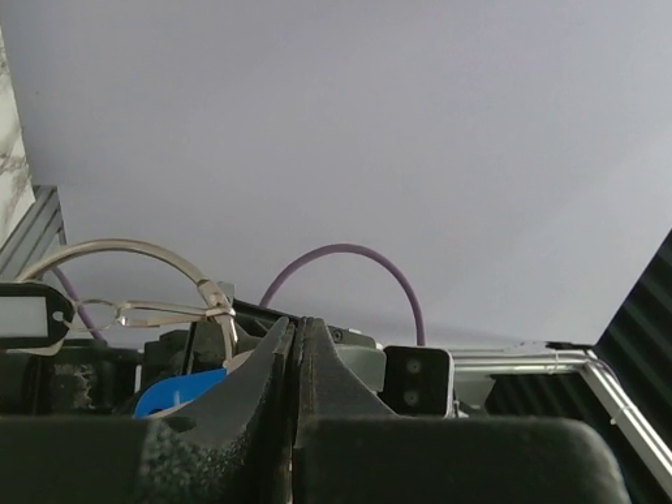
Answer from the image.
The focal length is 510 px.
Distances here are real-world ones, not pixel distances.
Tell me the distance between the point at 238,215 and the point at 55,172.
240 mm

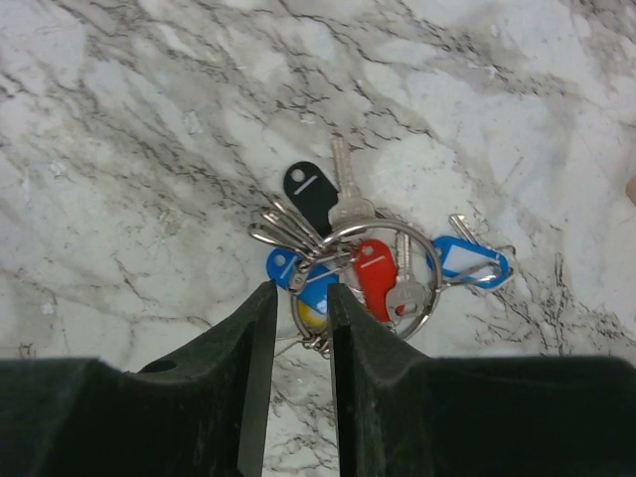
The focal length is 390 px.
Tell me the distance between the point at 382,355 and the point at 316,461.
200 mm

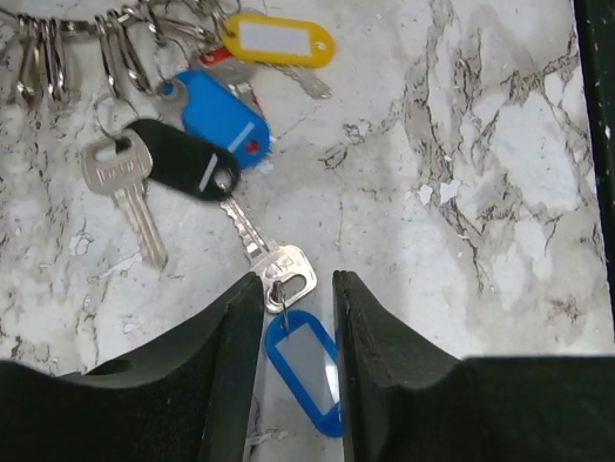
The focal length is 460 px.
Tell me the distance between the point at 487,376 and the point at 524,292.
172 mm

